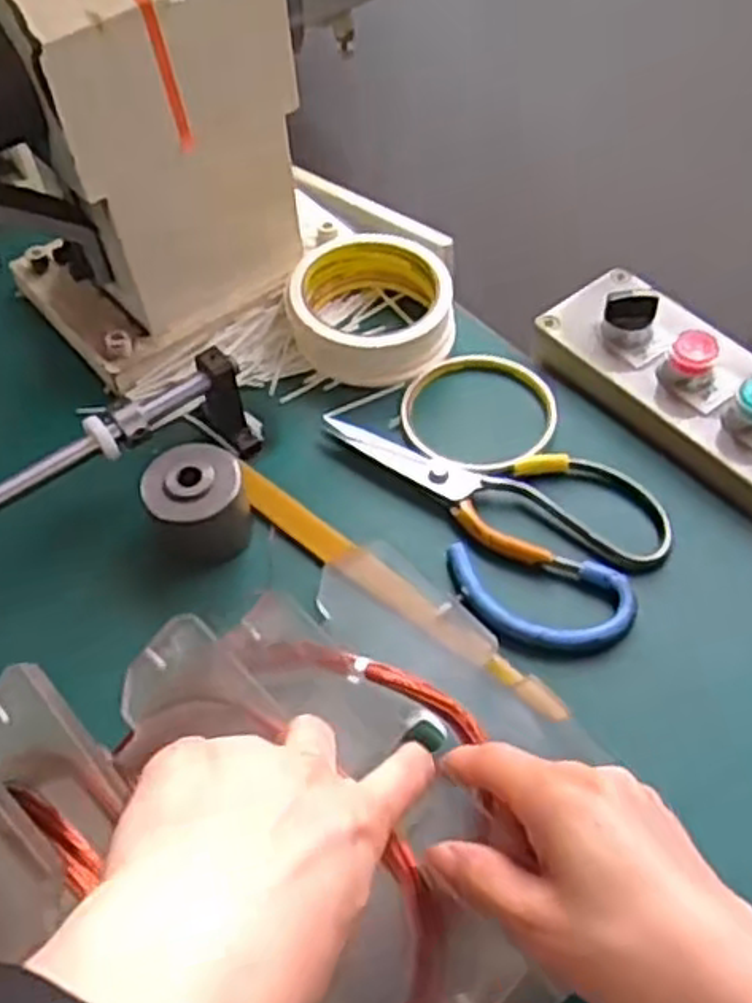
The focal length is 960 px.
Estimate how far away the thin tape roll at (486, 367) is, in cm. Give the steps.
Edges: (398, 412), (558, 412)
Real size ≈ 8.9 cm
Apparent size = 558 - 398 = 160 px
Distance = focal length * real size / apparent size = 960 * 8.9 / 160 = 53.4 cm
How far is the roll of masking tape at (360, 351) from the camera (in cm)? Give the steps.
Edges: (286, 311), (454, 311)
Real size ≈ 9.9 cm
Apparent size = 454 - 286 = 168 px
Distance = focal length * real size / apparent size = 960 * 9.9 / 168 = 56.6 cm
